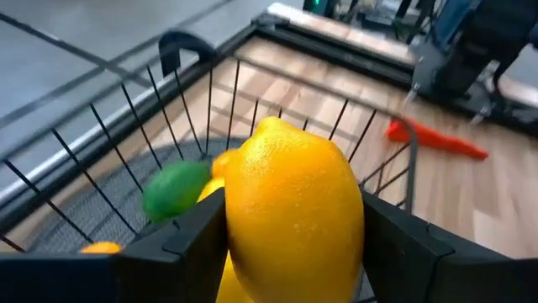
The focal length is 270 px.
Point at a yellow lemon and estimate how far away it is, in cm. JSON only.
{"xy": [294, 211], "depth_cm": 7.8}
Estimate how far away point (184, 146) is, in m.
0.321
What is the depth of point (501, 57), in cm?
37.9
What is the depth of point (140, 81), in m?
1.669
